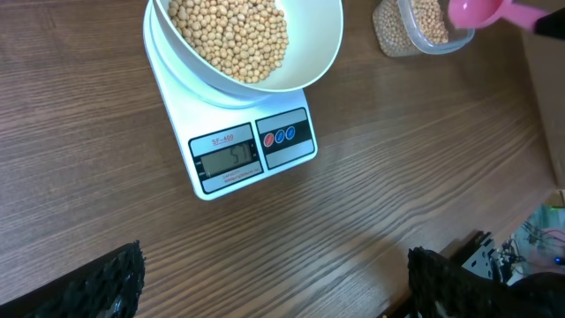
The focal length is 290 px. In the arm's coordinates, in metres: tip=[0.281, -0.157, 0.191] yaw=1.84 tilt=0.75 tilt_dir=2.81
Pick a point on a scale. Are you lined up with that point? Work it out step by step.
Scale: pixel (245, 137)
Spot straight below the gripper: (183, 219)
Gap right in the picture ≈ 0.053 m
Gap up in the picture ≈ 0.083 m
Picture right, in the arm's axes = (cos(yaw), sin(yaw)) = (cos(1.84), sin(1.84)) = (-0.266, 0.964)
Picture up, in the arm's axes = (-sin(yaw), cos(yaw)) = (-0.964, -0.266)
Move = gap right × picture right + gap up × picture up = 0.053 × (-0.266, 0.964) + 0.083 × (-0.964, -0.266) = (-0.094, 0.029) m
Target = tip + move = (0.281, -0.157) + (-0.094, 0.029) = (0.187, -0.128) m
Length of the move = √((-0.094)² + 0.029²) = 0.098 m
Lined up (within 0.02 m)? 0.098 ≥ 0.02, so no
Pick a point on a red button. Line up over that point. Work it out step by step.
Red button: pixel (269, 137)
Spot straight below the gripper: (183, 219)
Gap right in the picture ≈ 0.081 m
Gap up in the picture ≈ 0.087 m
Picture right, in the arm's axes = (cos(yaw), sin(yaw)) = (cos(1.84), sin(1.84)) = (-0.266, 0.964)
Picture up, in the arm's axes = (-sin(yaw), cos(yaw)) = (-0.964, -0.266)
Move = gap right × picture right + gap up × picture up = 0.081 × (-0.266, 0.964) + 0.087 × (-0.964, -0.266) = (-0.105, 0.055) m
Target = tip + move = (0.281, -0.157) + (-0.105, 0.055) = (0.176, -0.102) m
Length of the move = √((-0.105)² + 0.055²) = 0.119 m
Lined up already (within 0.02 m)? 0.119 ≥ 0.02, so no
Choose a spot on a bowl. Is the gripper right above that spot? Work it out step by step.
Bowl: pixel (312, 16)
Spot straight below the gripper: (183, 219)
Gap right in the picture ≈ 0.100 m
Gap up in the picture ≈ 0.201 m
Picture right, in the arm's axes = (cos(yaw), sin(yaw)) = (cos(1.84), sin(1.84)) = (-0.266, 0.964)
Picture up, in the arm's axes = (-sin(yaw), cos(yaw)) = (-0.964, -0.266)
Move = gap right × picture right + gap up × picture up = 0.100 × (-0.266, 0.964) + 0.201 × (-0.964, -0.266) = (-0.220, 0.043) m
Target = tip + move = (0.281, -0.157) + (-0.220, 0.043) = (0.061, -0.114) m
Length of the move = √((-0.220)² + 0.043²) = 0.224 m
Lined up (within 0.02 m)? 0.224 ≥ 0.02, so no
